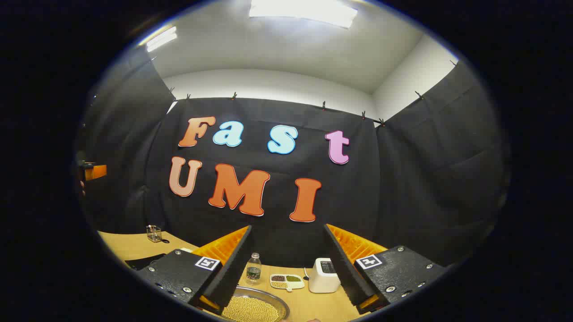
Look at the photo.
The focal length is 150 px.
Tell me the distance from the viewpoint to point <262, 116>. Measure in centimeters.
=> 102 centimeters
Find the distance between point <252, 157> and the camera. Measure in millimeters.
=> 901 millimeters
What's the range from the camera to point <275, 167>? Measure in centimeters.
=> 89 centimeters
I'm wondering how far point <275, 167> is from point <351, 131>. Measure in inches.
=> 26 inches
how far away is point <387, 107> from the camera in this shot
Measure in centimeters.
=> 146 centimeters
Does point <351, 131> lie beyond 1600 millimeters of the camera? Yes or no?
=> No
